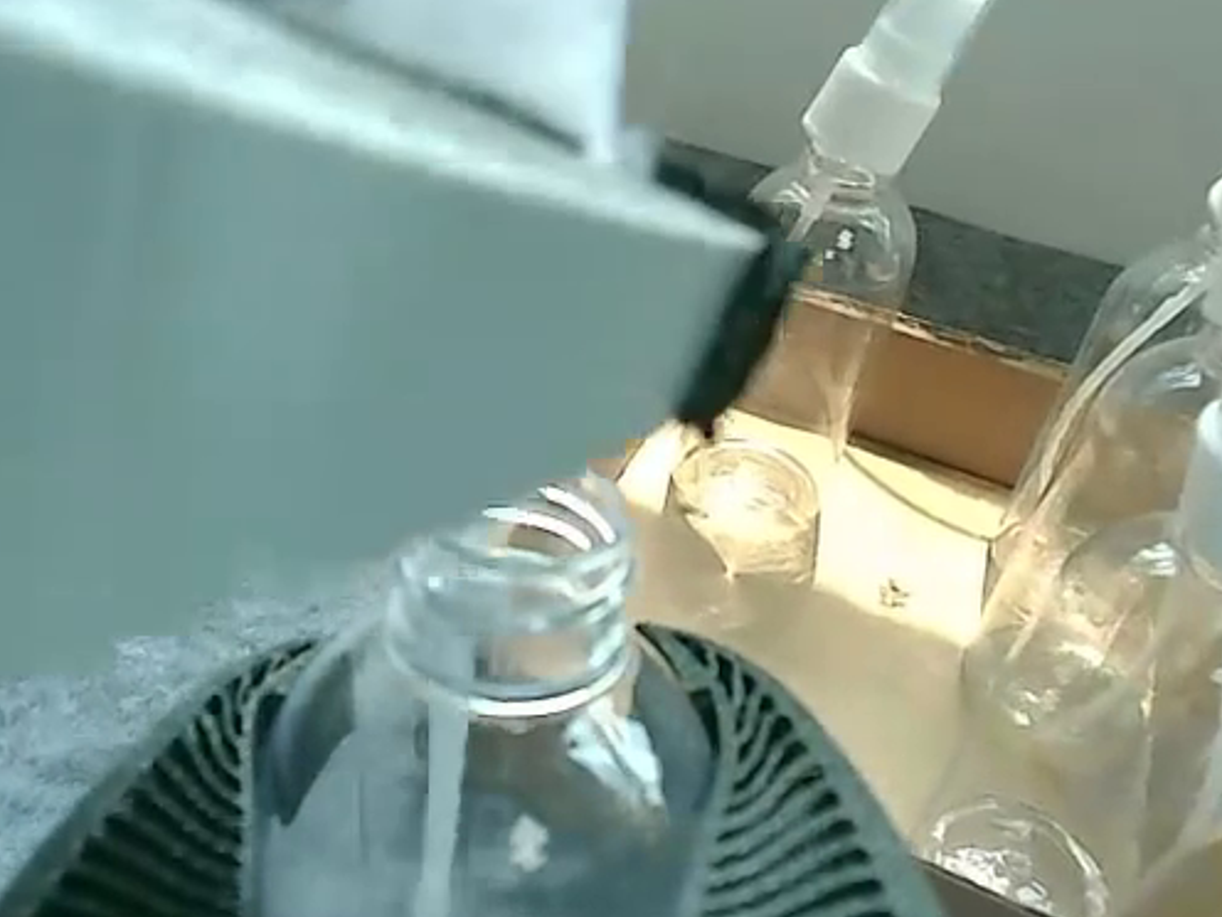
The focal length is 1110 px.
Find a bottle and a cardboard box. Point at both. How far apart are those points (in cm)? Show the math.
Bottle: pixel (521, 733), depth ~ 10.0 cm
Cardboard box: pixel (865, 647), depth ~ 26.5 cm
Difference across the image ~ 8.3 cm
Depth difference = 26.5 - 10.0 = 16.5 cm
Distance = sqrt(difference across the image**2 + depth difference**2) = sqrt(8.3**2 + 16.5**2) = 18.5 cm
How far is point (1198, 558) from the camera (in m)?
0.15
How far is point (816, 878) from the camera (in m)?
0.08
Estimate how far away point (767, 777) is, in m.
0.10
